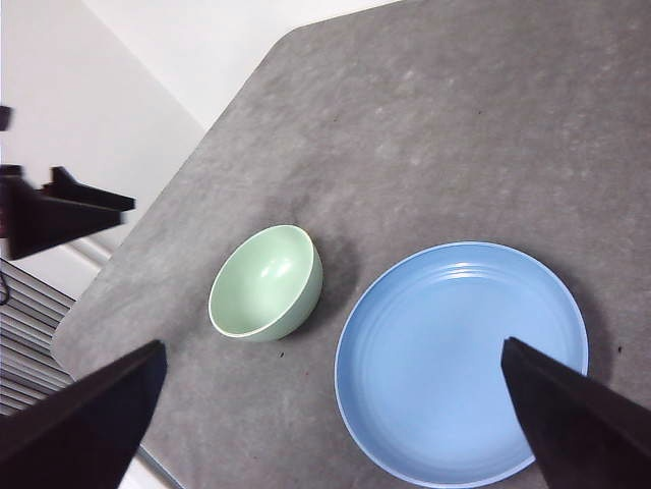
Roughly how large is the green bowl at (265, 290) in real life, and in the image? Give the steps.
Real span ≈ 13.2 cm
Edges: (234, 337), (304, 232)
Apparent span = √((304 − 234)² + (337 − 232)²) = 126 px
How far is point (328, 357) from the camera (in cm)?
44.3
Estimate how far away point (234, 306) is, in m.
0.521
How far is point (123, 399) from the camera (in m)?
0.101
